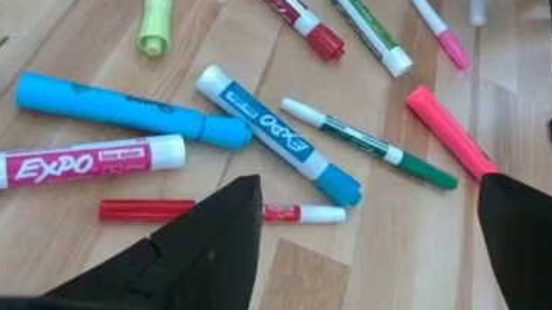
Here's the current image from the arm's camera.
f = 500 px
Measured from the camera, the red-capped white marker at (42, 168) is 24.7 cm away.
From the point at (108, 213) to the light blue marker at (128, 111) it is 5.4 cm.
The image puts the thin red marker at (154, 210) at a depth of 26.4 cm.
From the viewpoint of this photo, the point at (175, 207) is 26.8 cm away.
